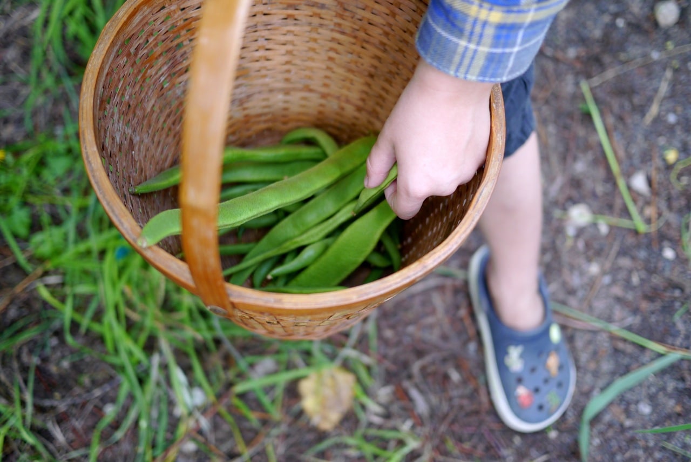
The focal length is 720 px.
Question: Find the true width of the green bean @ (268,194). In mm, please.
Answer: 16 mm

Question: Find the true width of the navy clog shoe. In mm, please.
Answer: 77 mm

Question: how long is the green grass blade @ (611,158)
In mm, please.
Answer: 162 mm

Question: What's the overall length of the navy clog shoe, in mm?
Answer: 168 mm

